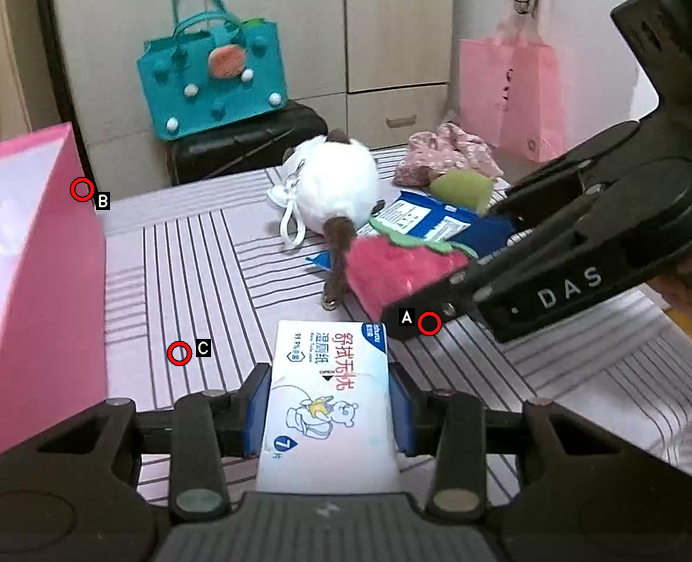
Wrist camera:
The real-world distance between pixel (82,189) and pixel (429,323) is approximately 258 mm.
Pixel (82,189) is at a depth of 271 mm.
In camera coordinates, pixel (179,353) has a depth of 246 mm.
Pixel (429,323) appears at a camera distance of 176 mm.
